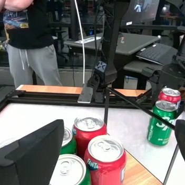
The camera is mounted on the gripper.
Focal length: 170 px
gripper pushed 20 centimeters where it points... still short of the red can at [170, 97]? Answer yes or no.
Yes.

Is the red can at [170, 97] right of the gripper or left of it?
Right.

